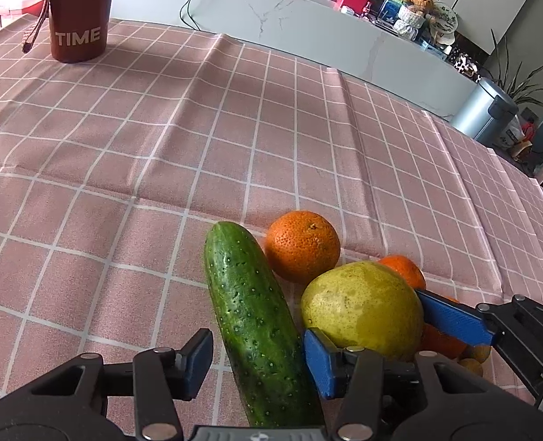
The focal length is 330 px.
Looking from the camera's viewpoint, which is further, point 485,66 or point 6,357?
point 485,66

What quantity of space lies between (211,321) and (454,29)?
198.7 cm

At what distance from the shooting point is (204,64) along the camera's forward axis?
13.93 inches

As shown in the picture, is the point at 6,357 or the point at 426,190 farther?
the point at 426,190

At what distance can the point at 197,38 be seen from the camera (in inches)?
16.07

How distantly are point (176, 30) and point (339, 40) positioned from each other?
1.274 metres

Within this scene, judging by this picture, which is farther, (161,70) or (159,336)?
(161,70)

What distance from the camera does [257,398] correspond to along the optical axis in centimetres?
12.5

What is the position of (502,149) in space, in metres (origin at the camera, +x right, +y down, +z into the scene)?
(1.586, -0.531, 1.859)

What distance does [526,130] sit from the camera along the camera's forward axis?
1789 millimetres

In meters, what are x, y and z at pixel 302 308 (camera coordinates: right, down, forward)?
(0.017, 0.046, 0.171)

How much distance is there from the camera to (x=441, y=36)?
145.7 centimetres

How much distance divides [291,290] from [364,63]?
5.333 ft

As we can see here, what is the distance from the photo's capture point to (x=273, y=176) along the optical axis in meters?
0.268

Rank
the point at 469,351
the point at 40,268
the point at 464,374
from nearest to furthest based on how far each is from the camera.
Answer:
the point at 464,374 → the point at 40,268 → the point at 469,351

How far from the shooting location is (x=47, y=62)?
0.290m

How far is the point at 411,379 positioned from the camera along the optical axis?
8.2cm

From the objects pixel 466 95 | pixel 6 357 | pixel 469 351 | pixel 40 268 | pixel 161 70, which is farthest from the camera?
pixel 466 95

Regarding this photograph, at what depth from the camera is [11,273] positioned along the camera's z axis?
0.152m

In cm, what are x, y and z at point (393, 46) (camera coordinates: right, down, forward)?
(61.0, -88.6, 142.8)

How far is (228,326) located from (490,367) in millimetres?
236

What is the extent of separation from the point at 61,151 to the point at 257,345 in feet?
0.684

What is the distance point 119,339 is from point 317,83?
0.384 meters
